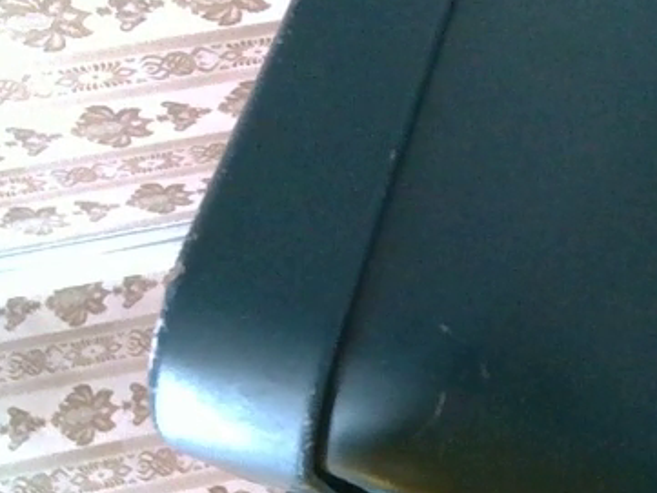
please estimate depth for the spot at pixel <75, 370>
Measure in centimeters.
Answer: 85.7cm
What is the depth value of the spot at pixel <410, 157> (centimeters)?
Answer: 6.9cm
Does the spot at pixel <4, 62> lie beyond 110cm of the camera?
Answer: no
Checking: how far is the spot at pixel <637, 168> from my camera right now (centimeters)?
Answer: 6.7cm
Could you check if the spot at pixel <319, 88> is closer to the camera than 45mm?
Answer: no
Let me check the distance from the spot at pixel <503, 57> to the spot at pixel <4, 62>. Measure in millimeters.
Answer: 606mm
